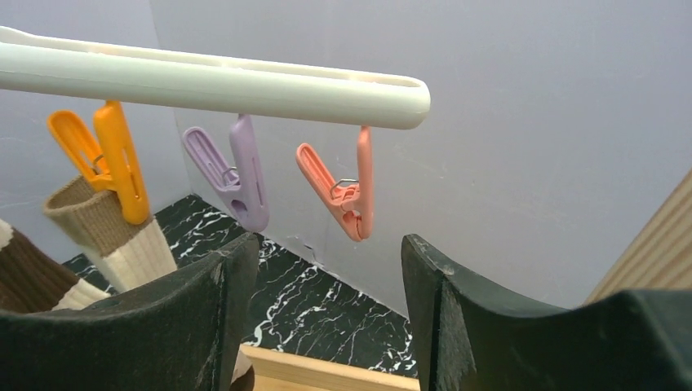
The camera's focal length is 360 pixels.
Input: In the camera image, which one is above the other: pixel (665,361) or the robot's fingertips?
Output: the robot's fingertips
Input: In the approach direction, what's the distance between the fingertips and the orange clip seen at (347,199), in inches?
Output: 1.1in
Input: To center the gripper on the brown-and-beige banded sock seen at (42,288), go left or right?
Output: left
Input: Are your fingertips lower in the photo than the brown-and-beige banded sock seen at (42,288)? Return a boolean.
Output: false
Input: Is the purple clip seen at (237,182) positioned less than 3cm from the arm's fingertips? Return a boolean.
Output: false
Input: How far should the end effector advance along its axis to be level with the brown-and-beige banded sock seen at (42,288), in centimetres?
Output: 2.6cm
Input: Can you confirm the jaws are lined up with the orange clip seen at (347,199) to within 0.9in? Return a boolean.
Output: true
